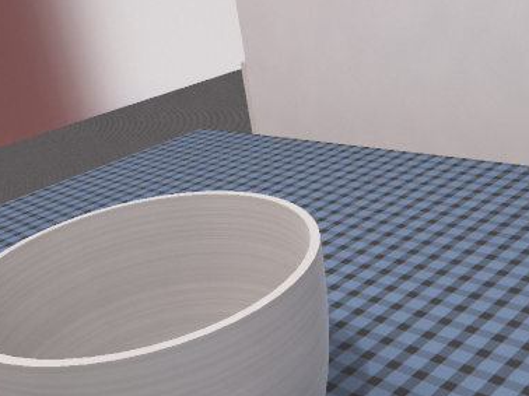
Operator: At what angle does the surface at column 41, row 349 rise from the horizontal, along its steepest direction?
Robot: roughly 83°
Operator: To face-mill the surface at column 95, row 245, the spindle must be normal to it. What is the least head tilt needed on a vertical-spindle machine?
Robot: roughly 89°
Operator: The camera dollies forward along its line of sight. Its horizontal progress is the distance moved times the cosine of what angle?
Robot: roughly 20°
